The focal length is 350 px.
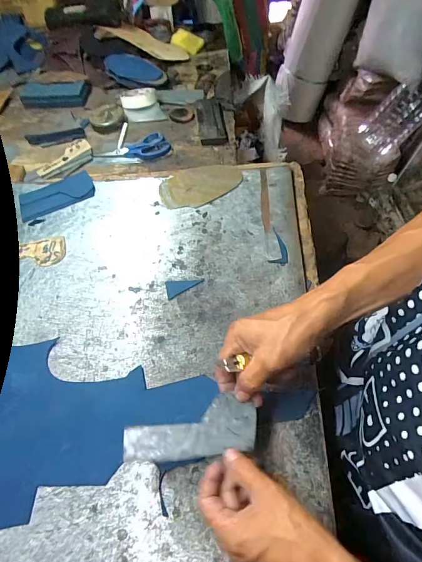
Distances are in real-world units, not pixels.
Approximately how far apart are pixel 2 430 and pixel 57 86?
2.613ft

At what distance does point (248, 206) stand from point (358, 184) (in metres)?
1.344

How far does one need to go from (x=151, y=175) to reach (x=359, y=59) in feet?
4.945

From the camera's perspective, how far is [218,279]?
514mm

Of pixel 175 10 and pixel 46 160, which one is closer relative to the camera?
pixel 46 160

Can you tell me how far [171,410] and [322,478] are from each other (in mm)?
179

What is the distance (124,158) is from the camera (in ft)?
2.340

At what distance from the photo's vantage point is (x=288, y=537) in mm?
264

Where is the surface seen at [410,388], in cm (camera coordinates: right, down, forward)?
(16.0, 8.6, 28.2)

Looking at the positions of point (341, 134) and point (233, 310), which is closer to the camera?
point (233, 310)

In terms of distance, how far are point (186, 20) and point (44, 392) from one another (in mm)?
1128

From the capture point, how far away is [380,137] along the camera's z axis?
5.215 feet

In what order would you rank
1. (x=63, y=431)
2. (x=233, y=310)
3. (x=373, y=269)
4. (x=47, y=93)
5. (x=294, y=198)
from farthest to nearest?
(x=47, y=93) > (x=294, y=198) > (x=233, y=310) > (x=63, y=431) > (x=373, y=269)

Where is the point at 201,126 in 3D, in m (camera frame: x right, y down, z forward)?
(-0.021, -0.333, 0.753)

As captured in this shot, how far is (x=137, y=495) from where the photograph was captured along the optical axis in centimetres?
37.5

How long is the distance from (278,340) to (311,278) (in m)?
0.203

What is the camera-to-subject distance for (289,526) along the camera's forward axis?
268 millimetres

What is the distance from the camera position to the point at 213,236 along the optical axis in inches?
21.92

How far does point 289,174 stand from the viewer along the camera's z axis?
60.3 cm

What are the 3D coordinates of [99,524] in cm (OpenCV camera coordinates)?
(-11.5, 25.2, 36.3)

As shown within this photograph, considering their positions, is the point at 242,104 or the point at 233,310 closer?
the point at 233,310

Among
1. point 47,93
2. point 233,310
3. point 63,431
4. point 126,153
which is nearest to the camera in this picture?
point 63,431

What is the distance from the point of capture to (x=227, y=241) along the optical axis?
54.7 centimetres
